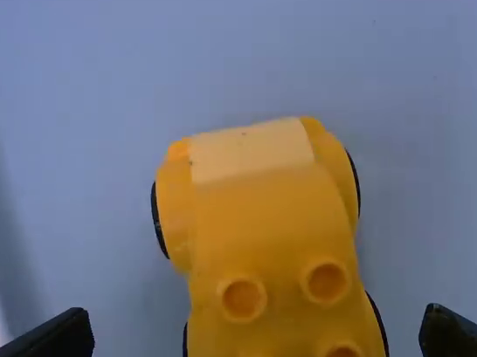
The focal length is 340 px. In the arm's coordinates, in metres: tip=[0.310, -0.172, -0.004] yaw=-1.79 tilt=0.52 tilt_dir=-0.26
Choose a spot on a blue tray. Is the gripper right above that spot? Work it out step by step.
Blue tray: at (435, 75)
Going straight down, the gripper lands at: (255, 325)
Offset right in the image ≈ 0.072 m
Offset up in the image ≈ 0.086 m
Image right, in the arm's axes = (cos(yaw), sin(yaw)) = (cos(-1.79), sin(-1.79)) = (-0.217, -0.976)
Image up, in the arm's axes = (-sin(yaw), cos(yaw)) = (0.976, -0.217)
Move = offset right × image right + offset up × image up = 0.072 × (-0.217, -0.976) + 0.086 × (0.976, -0.217) = (0.068, -0.089) m
New position = tip + move = (0.310, -0.172) + (0.068, -0.089) = (0.378, -0.261) m
Distance to move = √(0.068² + (-0.089)²) = 0.112 m
Lined up (within 0.02 m)? 0.112 ≥ 0.02, so no
